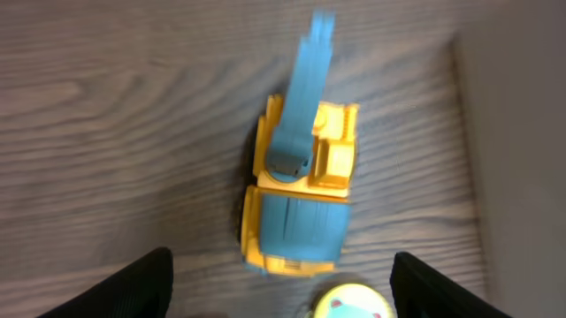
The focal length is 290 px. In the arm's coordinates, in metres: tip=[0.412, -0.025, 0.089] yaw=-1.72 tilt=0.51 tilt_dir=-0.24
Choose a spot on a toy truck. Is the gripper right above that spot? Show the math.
Toy truck: pixel (295, 216)
Spot straight below the gripper: (278, 240)
Gap right in the picture ~ 0.007 m
Gap up in the picture ~ 0.011 m
Picture right, in the arm's axes = (cos(yaw), sin(yaw)) = (cos(-1.72), sin(-1.72)) = (-0.149, -0.989)
Picture up, in the arm's axes = (-sin(yaw), cos(yaw)) = (0.989, -0.149)
Move = gap right * picture right + gap up * picture up = 0.007 * (-0.149, -0.989) + 0.011 * (0.989, -0.149) = (0.010, -0.009) m
New position = tip + move = (0.412, -0.025) + (0.010, -0.009) = (0.422, -0.034) m
Distance to move = sqrt(0.010**2 + (-0.009)**2) = 0.013 m
Lined up (within 0.02 m)? 0.013 < 0.02, so yes
